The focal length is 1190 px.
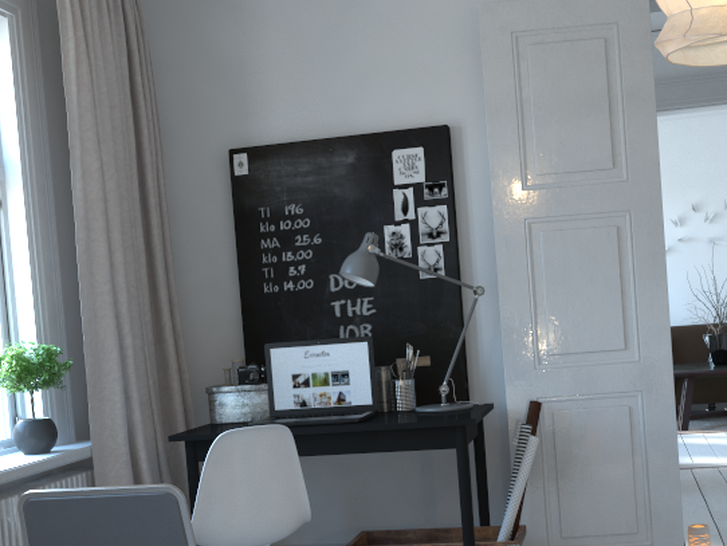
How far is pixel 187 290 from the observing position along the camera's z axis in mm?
5239

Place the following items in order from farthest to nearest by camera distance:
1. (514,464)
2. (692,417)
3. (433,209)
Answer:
(692,417) > (433,209) > (514,464)

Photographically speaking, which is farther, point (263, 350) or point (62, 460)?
point (263, 350)

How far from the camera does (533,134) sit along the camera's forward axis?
189 inches

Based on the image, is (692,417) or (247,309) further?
(692,417)

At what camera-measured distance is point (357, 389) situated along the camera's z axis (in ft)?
15.4

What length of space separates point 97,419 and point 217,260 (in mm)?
1079

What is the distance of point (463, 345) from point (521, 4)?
1.37 m

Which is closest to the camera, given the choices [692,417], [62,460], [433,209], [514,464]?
[62,460]

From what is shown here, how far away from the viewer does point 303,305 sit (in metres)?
5.07

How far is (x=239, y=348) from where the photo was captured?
518 centimetres

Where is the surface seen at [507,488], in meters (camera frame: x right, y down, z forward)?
(0.60, 0.90, 4.93)

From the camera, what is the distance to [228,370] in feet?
16.2

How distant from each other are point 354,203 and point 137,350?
1.10 metres

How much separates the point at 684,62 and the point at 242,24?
311 centimetres

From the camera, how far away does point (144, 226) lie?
498 centimetres

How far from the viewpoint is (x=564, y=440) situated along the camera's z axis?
474 cm

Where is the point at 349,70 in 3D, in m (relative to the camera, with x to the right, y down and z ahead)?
(-0.06, -0.85, 5.11)

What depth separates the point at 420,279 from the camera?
4967 millimetres

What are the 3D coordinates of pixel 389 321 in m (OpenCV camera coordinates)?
(0.11, 0.20, 4.99)

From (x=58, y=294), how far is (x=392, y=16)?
5.91 feet

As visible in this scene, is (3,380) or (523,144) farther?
(523,144)

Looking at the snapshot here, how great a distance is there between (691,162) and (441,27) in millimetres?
7156
